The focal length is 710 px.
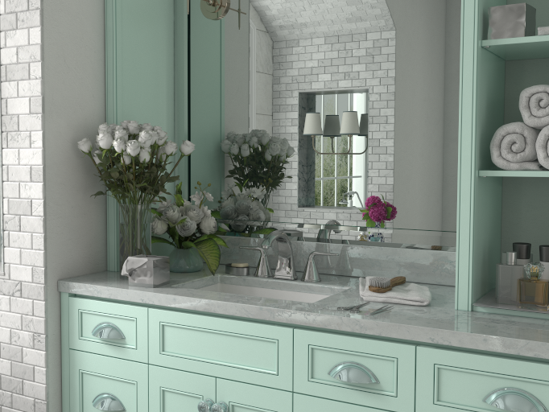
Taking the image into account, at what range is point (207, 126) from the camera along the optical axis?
3.30 meters

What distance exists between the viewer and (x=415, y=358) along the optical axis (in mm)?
2144

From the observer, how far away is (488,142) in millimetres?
2467

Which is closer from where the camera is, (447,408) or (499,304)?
(447,408)

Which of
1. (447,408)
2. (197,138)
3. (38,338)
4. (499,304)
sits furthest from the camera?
(197,138)

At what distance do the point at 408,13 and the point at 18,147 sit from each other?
1631 mm

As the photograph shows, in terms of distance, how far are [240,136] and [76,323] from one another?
1088 millimetres

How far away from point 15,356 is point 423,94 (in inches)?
76.5

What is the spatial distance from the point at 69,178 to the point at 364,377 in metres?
1.44

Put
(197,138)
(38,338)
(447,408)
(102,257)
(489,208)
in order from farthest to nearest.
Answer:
1. (197,138)
2. (102,257)
3. (38,338)
4. (489,208)
5. (447,408)

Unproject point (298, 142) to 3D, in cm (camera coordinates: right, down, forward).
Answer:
(10, -27, 308)

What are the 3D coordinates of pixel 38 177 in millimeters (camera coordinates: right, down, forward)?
(-924, -112, 2741)

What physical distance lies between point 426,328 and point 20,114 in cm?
175

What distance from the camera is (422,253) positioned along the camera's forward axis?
284 centimetres

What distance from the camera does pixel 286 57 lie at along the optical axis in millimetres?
3086

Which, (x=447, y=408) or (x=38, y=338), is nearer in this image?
(x=447, y=408)

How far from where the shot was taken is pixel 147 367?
263cm

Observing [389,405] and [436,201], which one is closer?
[389,405]

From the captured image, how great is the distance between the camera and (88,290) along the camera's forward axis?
8.99ft

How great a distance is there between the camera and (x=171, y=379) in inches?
102

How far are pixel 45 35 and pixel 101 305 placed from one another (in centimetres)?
107

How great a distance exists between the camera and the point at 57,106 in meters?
2.78

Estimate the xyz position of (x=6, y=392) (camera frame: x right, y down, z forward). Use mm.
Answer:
(-1108, 772, 2898)
